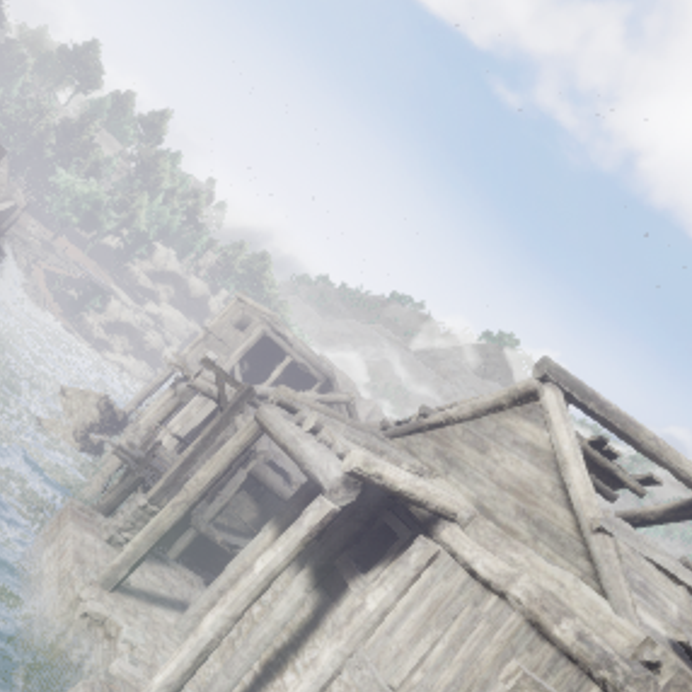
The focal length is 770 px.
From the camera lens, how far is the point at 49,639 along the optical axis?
49.0 ft

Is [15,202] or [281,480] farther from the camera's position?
[15,202]

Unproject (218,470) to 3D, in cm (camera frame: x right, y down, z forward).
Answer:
(-248, 260, 1609)

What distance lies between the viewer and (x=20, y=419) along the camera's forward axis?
3115 centimetres

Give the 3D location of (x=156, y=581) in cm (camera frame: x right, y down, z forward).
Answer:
(-425, 550, 1819)

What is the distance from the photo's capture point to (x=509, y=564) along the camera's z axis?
11.2 meters

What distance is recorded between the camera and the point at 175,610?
17.5 metres

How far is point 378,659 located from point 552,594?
3.26m

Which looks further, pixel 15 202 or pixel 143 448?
pixel 15 202

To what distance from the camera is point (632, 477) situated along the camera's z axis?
15.1m

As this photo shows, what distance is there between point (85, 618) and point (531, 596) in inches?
350

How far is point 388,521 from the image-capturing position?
1408 centimetres

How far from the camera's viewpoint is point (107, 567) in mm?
16030

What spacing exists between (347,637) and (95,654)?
540 centimetres

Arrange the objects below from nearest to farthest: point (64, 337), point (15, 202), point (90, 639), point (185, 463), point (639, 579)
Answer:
point (639, 579) < point (90, 639) < point (185, 463) < point (64, 337) < point (15, 202)

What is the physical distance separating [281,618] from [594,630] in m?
6.63

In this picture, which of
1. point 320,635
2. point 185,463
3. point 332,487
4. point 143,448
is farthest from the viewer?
point 143,448

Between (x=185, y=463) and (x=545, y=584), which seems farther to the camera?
(x=185, y=463)

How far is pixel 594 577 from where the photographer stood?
10038 mm

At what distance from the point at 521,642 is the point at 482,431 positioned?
14.7 feet

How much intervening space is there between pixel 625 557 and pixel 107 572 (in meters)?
10.5

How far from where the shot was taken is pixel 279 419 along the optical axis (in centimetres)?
1508

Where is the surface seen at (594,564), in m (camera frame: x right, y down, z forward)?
(3.42, 3.01, 10.08)
